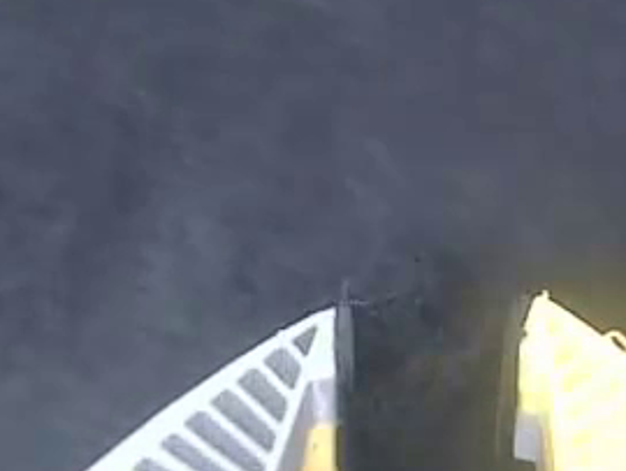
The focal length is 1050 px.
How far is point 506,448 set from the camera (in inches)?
5.03

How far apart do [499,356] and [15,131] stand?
60 millimetres

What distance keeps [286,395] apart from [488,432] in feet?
0.104

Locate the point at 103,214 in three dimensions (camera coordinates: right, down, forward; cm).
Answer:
(-2.3, -0.2, 12.1)

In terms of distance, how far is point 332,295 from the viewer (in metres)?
0.123

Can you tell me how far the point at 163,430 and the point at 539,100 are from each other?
5.4cm

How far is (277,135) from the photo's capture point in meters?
0.120

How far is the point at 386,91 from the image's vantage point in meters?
0.118

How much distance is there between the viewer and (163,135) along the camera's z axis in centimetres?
12.0

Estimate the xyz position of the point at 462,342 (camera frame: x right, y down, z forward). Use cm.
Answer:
(1.8, 1.3, 12.5)

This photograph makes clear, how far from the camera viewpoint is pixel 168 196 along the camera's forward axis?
0.121 m

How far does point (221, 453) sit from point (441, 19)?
5.2 centimetres

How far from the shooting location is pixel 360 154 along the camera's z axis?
0.394 ft

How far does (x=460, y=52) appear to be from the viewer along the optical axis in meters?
0.117

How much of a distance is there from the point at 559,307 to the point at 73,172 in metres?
0.058

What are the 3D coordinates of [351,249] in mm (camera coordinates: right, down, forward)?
(4, 2, 122)

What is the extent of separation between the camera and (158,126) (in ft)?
0.391
